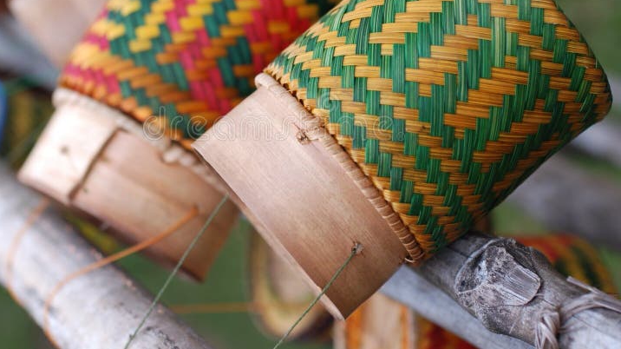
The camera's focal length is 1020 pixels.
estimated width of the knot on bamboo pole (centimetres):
2.5
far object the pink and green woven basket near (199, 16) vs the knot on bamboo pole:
pink and green woven basket
